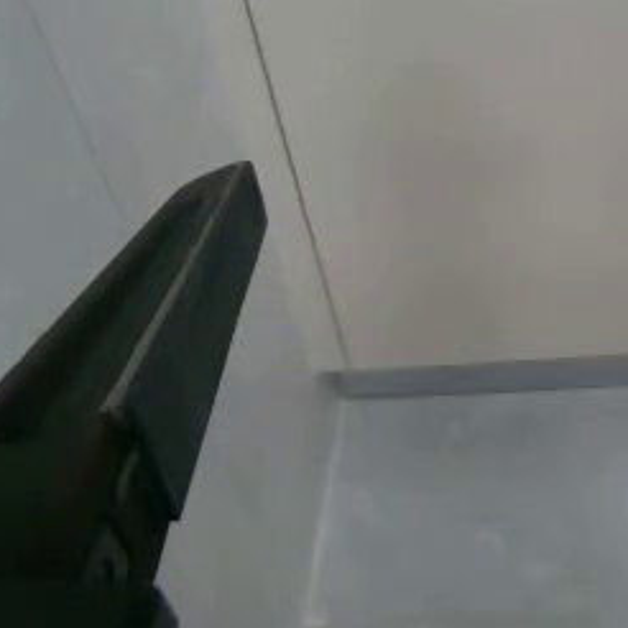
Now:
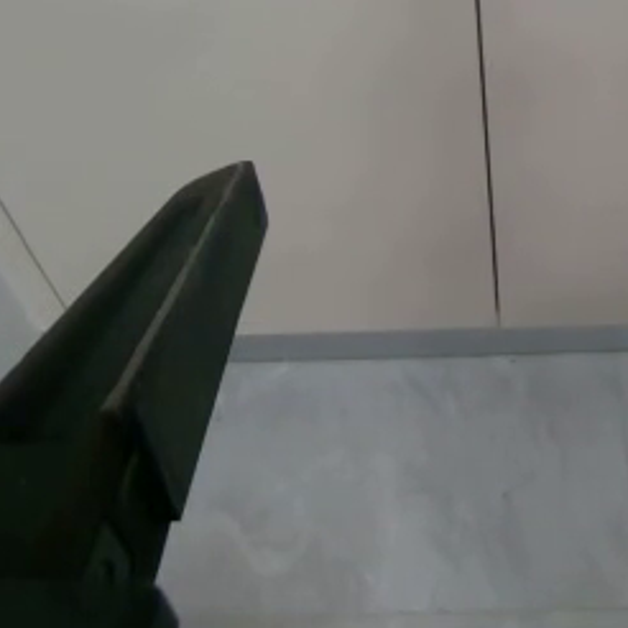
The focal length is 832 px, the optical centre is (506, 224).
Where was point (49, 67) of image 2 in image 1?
[393, 118]
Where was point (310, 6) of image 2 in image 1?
[626, 58]
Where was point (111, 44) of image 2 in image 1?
[451, 96]
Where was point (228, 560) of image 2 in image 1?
[503, 568]
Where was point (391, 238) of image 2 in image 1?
out of view
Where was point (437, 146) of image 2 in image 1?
out of view
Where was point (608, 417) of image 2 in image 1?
out of view
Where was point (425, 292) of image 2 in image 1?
out of view
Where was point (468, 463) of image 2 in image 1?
out of view
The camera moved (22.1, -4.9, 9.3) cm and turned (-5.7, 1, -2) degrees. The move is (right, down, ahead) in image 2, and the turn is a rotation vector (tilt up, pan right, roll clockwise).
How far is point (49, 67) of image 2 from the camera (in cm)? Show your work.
In image 1: (393, 118)
Lens distortion: small
With the camera's turn undone = (393, 118) rotated by (5.7, -1, 2) degrees = (381, 28)
Disparity in x = 381 − 49 = 332 px
Pixels from centre = 381 − 506 = -125 px
Depth = (focal length × move right − pixels from centre × move ahead) ÷ disparity = (832 × 22.1 − (-125) × 9.3) ÷ 332 = (18387.2 − (-1162.5)) ÷ 332 = 19549.7 ÷ 332 = 58.9 cm
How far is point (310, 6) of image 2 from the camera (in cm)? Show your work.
In image 1: (626, 58)
Lens distortion: small
With the camera's turn undone = (626, 58) rotated by (5.7, -1, 2) degrees = (621, -25)
Disparity in x = 621 − 310 = 311 px
Pixels from centre = 621 − 506 = 115 px
Depth = (focal length × move right − pixels from centre × move ahead) ÷ disparity = (832 × 22.1 − 115 × 9.3) ÷ 311 = (18387.2 − 1069.5) ÷ 311 = 17317.7 ÷ 311 = 55.7 cm
